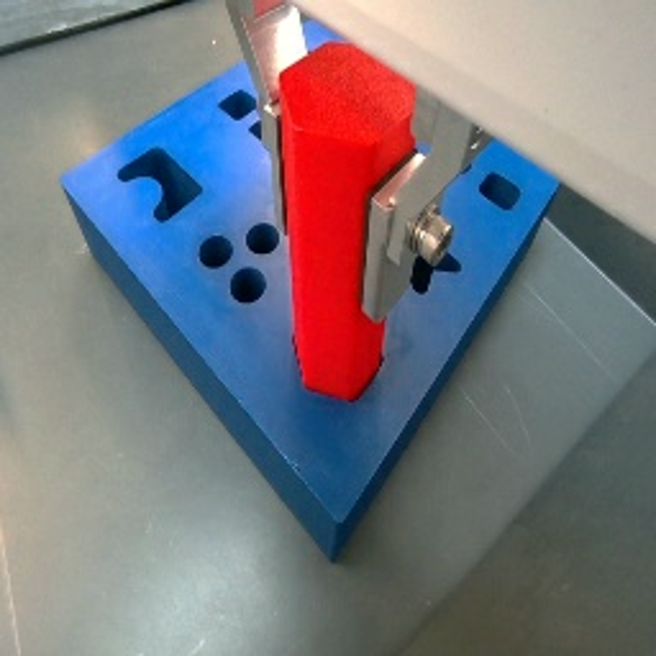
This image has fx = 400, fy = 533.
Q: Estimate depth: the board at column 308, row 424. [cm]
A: Somewhere near 17.4 centimeters.
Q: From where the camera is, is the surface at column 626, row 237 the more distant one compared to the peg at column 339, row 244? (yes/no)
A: Yes
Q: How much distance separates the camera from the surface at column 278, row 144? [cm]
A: Maybe 13.7 centimeters.
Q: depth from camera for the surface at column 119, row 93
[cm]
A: Estimated at 37.4 centimeters.
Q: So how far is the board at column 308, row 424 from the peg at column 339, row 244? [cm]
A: I'd say 6.8 centimeters.
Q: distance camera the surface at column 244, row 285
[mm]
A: The depth is 218 millimeters.
